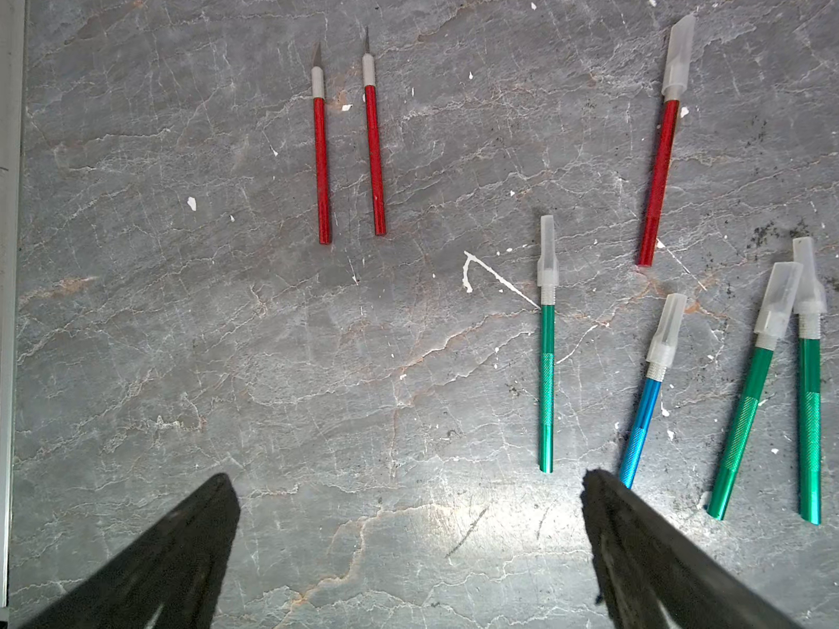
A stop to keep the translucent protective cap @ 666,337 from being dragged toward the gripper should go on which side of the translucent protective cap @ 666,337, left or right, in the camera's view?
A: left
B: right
A
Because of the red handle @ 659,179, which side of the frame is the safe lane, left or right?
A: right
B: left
B
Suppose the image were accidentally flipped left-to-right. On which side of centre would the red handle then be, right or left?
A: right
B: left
B
